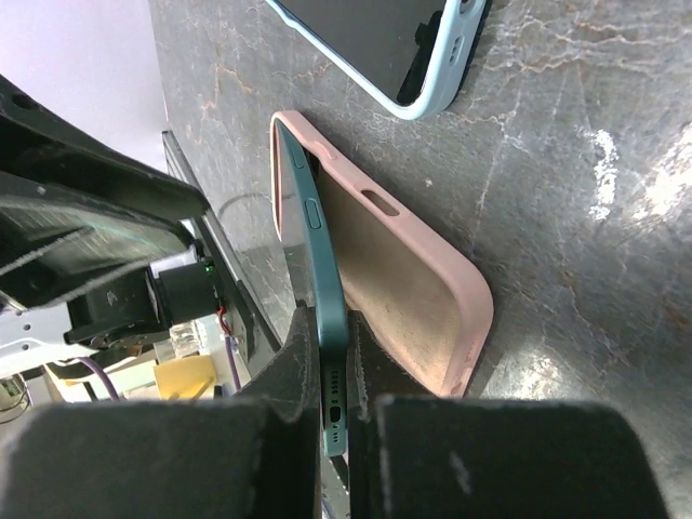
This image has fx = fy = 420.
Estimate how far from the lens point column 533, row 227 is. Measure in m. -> 0.107 m
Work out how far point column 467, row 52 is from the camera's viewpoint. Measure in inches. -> 4.2 in
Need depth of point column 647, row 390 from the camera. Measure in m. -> 0.091 m
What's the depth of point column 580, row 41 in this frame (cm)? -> 8.5 cm
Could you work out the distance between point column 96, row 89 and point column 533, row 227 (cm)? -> 66.1 cm
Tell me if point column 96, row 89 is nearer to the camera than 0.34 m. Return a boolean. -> false
